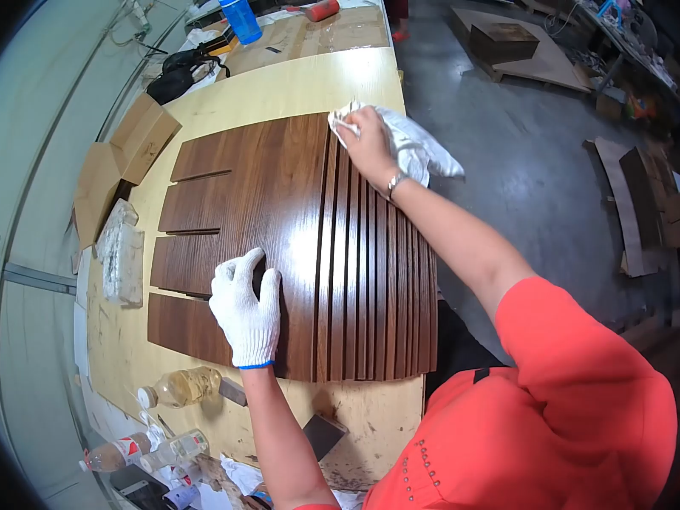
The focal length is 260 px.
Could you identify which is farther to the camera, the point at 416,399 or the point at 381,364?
the point at 416,399

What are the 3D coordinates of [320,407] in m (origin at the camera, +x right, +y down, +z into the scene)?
(-0.040, 0.297, 0.448)

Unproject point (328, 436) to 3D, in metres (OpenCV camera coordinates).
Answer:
(-0.026, 0.346, 0.411)

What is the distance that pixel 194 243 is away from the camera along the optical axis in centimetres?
39.4

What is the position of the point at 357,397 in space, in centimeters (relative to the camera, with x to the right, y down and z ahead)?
(3.1, 26.8, 44.0)

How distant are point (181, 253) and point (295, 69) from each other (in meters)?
0.631

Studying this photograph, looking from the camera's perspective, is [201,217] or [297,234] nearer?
[297,234]

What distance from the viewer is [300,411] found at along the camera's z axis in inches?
17.87

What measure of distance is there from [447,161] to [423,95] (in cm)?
138.0

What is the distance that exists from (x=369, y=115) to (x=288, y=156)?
0.470ft

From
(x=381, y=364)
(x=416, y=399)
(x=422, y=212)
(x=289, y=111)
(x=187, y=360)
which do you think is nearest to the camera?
(x=422, y=212)

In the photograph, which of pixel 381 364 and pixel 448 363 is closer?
pixel 381 364

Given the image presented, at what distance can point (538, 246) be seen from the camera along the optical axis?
1189 mm

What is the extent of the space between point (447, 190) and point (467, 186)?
0.135 m

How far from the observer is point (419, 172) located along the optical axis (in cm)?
42.6

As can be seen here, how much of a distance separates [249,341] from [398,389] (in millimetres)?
297

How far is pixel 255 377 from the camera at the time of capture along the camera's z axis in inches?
10.91

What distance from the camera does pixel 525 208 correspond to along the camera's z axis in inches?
48.71

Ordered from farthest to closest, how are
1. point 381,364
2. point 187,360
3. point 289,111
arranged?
point 289,111
point 187,360
point 381,364

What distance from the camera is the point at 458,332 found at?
0.753 meters

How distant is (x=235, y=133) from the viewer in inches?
16.68

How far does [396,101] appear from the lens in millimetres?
547

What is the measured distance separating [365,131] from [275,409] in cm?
39.6
